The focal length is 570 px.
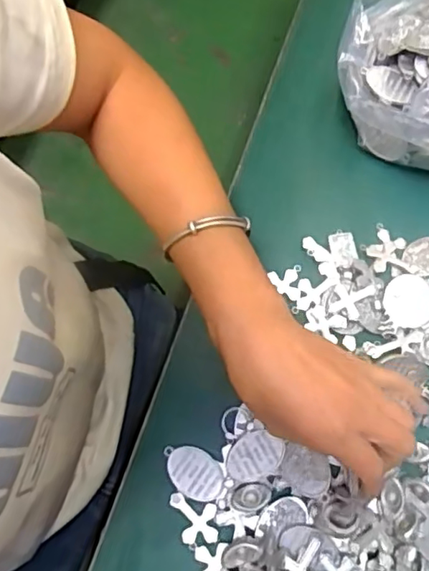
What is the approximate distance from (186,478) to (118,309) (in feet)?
0.60

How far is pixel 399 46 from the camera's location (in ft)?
1.27

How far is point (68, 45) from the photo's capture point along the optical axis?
317 mm

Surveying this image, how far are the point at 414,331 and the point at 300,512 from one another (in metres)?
0.15

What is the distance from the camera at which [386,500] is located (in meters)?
0.38

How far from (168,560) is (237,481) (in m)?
0.07

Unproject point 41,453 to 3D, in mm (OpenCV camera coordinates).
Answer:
(-95, 92, 326)

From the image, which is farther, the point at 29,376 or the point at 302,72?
the point at 302,72

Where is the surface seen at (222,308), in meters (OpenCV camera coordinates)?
(0.005, 0.013, 0.340)

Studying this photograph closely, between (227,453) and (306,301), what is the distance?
0.12m

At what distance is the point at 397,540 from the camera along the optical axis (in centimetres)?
36.7

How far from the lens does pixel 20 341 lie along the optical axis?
0.867 feet

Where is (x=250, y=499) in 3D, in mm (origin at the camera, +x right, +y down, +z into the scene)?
(25, 142, 387)

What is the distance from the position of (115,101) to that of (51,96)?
51mm

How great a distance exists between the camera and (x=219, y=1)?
130.3cm

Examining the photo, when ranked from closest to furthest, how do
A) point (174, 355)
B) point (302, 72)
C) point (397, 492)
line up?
point (397, 492) → point (174, 355) → point (302, 72)

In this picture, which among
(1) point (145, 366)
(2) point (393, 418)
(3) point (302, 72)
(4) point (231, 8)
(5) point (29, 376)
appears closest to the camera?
(5) point (29, 376)

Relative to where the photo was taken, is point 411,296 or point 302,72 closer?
point 411,296

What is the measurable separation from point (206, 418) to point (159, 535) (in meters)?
0.08

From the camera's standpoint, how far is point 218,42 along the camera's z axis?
1.29 metres

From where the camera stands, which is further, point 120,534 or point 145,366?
point 145,366

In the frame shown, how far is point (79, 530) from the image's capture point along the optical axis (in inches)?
19.35

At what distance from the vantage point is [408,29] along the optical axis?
1.299 ft
